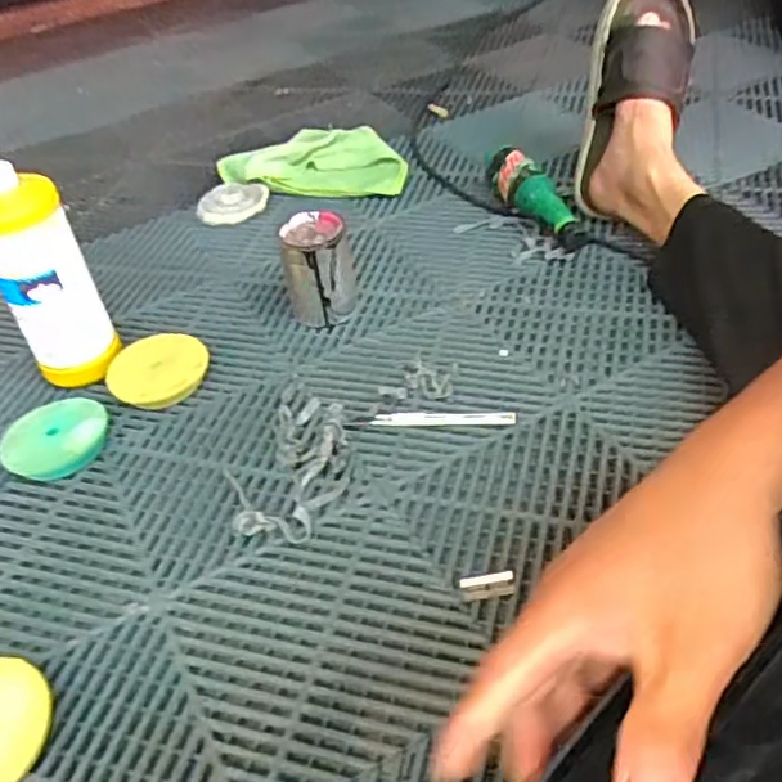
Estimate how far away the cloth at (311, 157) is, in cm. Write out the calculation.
Endpoints: (215, 169), (406, 161)
True size ~ 26.7 cm
Apparent size = sqrt((406 - 215)**2 + (169 - 161)**2) = 191 px
Focal length ~ 760 px
Distance = focal length * true size / apparent size = 760 * 26.7 / 191 = 106.2 cm
